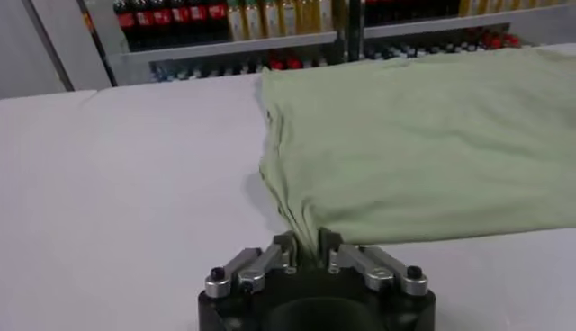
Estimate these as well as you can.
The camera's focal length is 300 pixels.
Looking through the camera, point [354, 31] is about 1158 mm away.
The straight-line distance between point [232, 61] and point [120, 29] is 448 mm.
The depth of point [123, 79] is 1232 mm.
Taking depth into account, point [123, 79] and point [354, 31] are 968 mm apart.
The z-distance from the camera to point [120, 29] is 1155 mm.
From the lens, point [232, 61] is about 1262 mm away.
